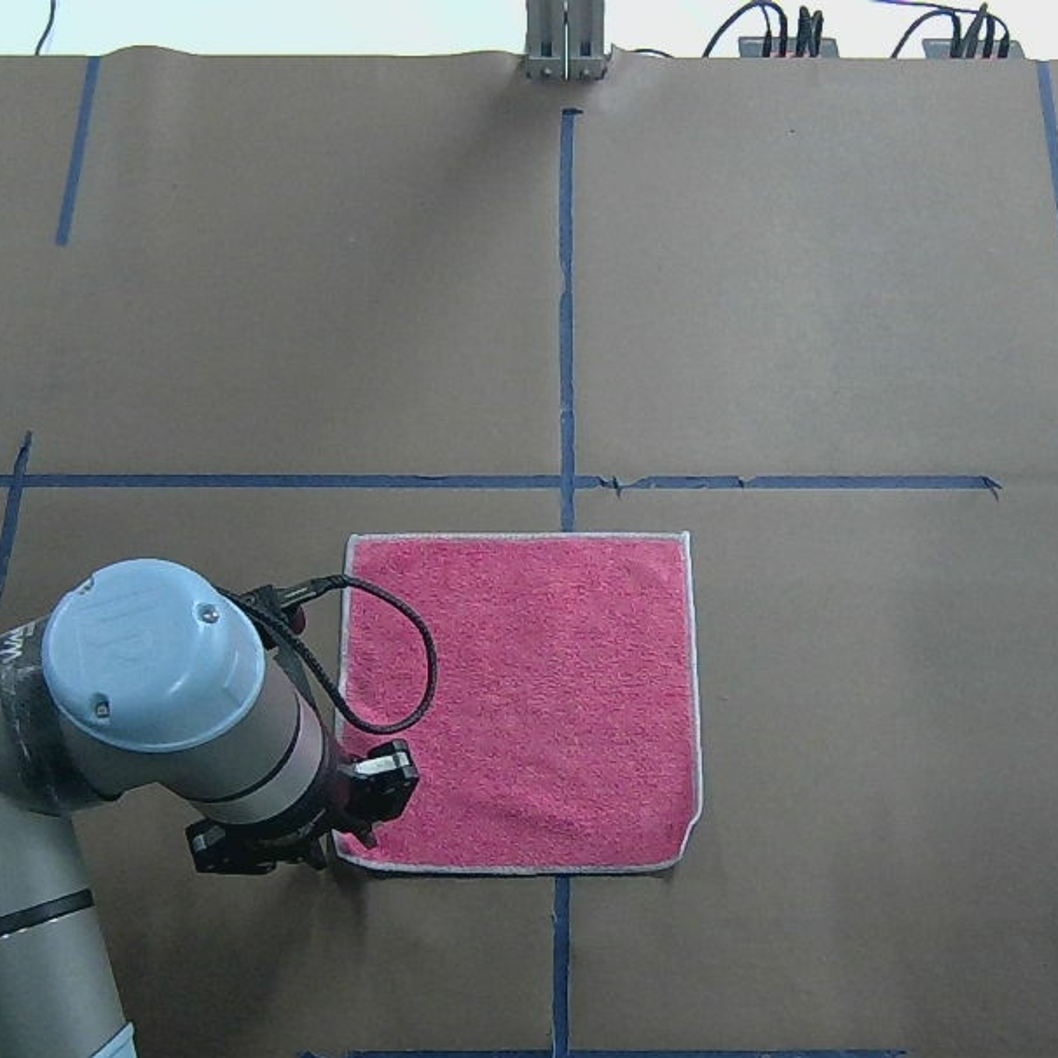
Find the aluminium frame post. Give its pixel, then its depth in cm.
(564, 41), 99.2 cm
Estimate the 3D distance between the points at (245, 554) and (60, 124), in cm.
43.5
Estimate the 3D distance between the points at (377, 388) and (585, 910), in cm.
42.1
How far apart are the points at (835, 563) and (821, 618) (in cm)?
4.7
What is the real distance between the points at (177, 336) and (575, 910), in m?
0.531
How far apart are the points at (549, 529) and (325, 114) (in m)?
0.430
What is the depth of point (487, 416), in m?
0.917
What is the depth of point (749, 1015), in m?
0.765
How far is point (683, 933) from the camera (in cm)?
78.5
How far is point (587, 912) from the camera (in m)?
0.786
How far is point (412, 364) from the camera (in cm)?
93.2
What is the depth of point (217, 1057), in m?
0.758
